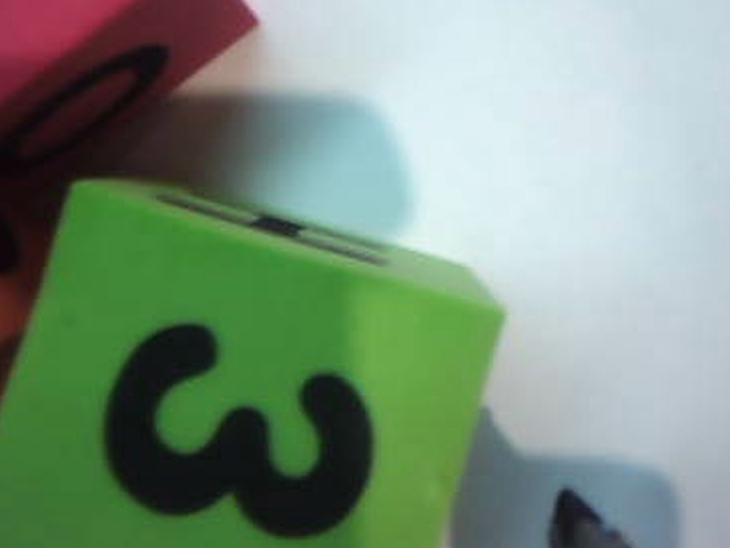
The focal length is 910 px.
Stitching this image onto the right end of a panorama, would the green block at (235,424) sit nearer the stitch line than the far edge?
yes
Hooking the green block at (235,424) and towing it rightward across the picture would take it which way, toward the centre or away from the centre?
toward the centre
